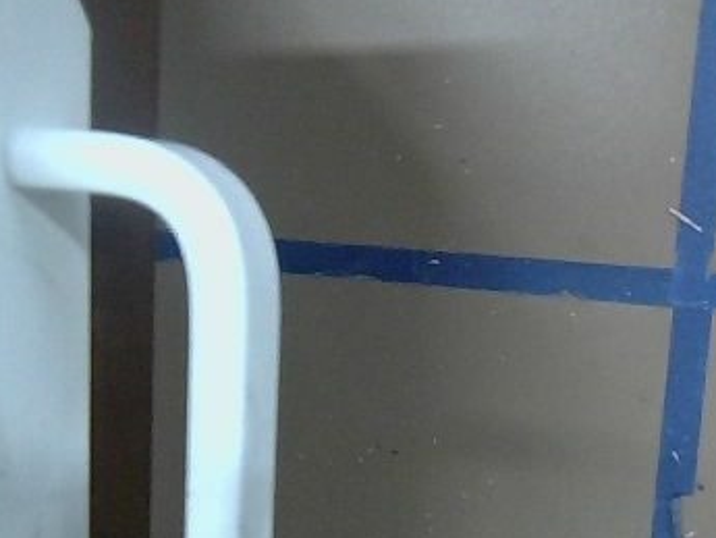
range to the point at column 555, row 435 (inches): 10.1
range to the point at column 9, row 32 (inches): 5.7
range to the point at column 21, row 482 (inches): 5.8
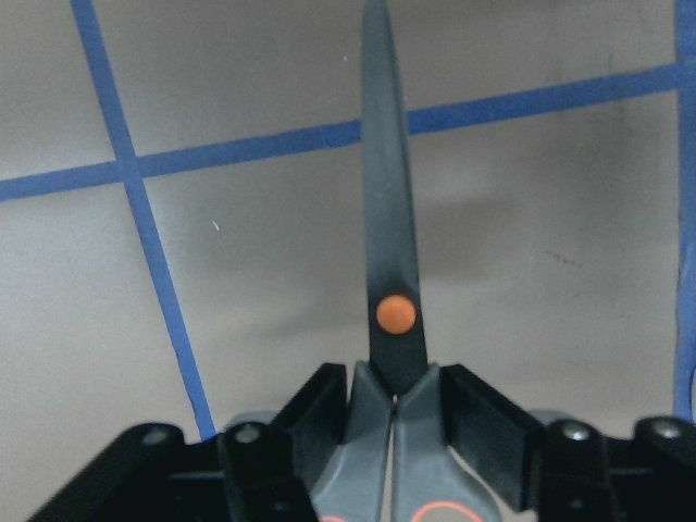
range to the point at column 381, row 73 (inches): 5.5
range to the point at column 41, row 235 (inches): 9.9
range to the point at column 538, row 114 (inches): 8.4
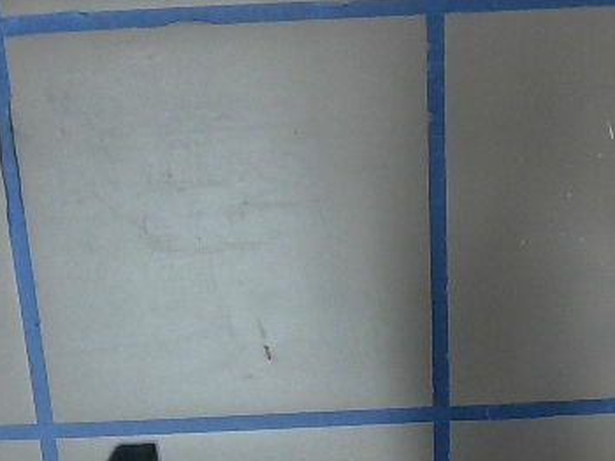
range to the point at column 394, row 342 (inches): 17.2
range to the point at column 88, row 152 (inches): 16.6
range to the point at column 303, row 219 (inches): 16.7
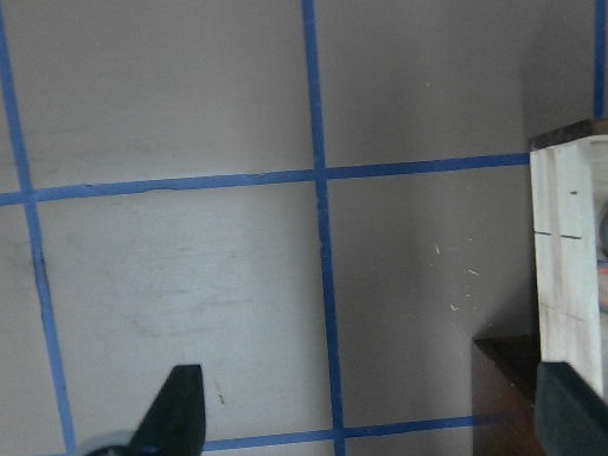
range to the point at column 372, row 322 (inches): 17.4
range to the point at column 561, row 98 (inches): 16.4
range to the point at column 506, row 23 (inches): 16.1
